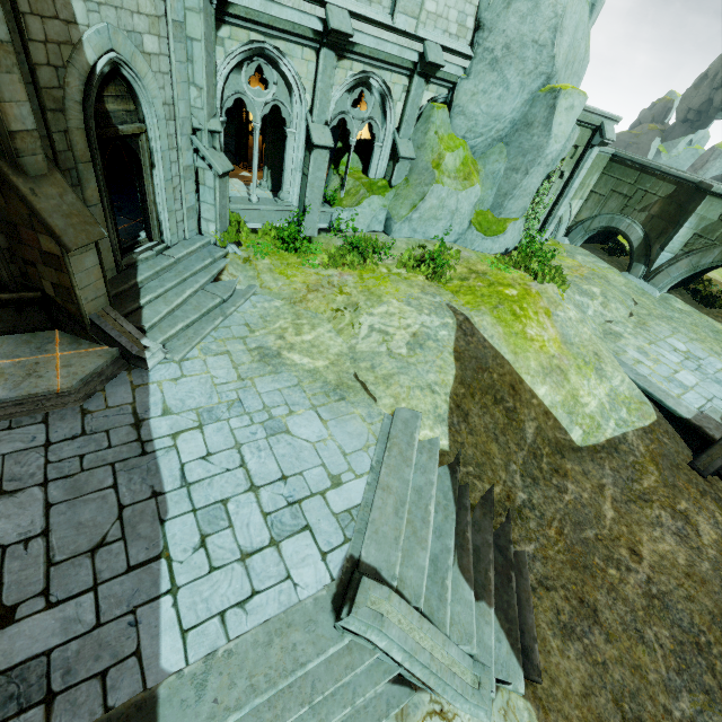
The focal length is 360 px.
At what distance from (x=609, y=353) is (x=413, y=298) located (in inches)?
285

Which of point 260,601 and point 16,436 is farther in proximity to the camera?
point 16,436

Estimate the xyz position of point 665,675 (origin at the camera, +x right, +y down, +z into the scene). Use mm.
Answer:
(5369, 5548, 6375)

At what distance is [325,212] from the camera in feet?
41.9

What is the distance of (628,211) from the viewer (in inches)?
746

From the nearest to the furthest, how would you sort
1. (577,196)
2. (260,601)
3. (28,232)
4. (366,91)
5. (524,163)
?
(260,601)
(28,232)
(366,91)
(524,163)
(577,196)

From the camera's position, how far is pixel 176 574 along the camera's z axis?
189 inches

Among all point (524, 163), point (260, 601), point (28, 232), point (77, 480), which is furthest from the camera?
point (524, 163)

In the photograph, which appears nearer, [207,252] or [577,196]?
[207,252]

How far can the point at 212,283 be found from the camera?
32.0ft

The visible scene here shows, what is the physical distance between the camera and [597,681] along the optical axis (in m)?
5.98

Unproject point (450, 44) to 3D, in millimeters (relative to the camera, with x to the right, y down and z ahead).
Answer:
(2698, -9519, 10859)

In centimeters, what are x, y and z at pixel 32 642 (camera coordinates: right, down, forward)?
(-367, 314, 403)

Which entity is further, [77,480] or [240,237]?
[240,237]

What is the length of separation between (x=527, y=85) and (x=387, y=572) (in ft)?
47.3

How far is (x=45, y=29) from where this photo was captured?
536 centimetres

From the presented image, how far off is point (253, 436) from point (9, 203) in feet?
17.4

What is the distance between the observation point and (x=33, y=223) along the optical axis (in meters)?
5.79

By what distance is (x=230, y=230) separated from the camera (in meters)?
10.5

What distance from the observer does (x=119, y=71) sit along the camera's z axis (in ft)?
21.9

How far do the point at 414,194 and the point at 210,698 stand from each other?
1325cm

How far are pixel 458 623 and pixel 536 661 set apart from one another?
159 cm

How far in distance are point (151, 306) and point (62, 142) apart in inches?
126
